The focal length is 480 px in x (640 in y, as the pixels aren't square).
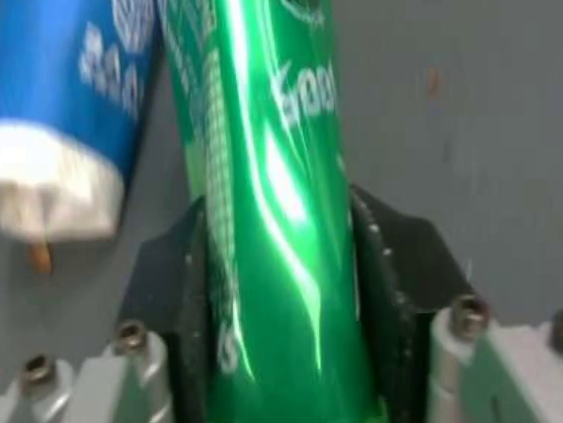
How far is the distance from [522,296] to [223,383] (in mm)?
96

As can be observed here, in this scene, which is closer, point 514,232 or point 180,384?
point 180,384

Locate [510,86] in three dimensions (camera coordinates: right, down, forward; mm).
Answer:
(81, -33, 176)

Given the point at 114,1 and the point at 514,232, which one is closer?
the point at 514,232

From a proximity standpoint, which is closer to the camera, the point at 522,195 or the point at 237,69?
the point at 237,69

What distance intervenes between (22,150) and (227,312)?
0.114 m

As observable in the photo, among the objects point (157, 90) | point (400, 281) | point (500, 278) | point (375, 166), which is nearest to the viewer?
point (400, 281)

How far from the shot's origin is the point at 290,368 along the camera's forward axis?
96 millimetres

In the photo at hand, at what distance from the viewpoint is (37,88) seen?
17.4 centimetres

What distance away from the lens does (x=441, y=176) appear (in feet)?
0.559

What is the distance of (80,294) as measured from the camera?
0.200m

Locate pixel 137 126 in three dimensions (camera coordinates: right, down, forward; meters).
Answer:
(-0.071, -0.031, 0.230)

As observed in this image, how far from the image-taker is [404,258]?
0.316 feet

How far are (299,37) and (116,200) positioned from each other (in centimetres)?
12.1

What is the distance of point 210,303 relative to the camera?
0.340 feet

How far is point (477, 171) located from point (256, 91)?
0.314 ft

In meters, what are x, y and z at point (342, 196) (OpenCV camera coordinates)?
(0.013, -0.002, 0.108)

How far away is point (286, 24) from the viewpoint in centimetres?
10.7

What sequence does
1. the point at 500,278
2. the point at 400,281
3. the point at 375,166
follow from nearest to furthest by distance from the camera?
the point at 400,281
the point at 500,278
the point at 375,166

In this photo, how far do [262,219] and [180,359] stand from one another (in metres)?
0.028

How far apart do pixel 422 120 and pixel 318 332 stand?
0.105 meters

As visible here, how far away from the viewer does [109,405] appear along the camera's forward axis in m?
0.067

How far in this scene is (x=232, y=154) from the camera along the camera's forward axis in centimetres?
10.2
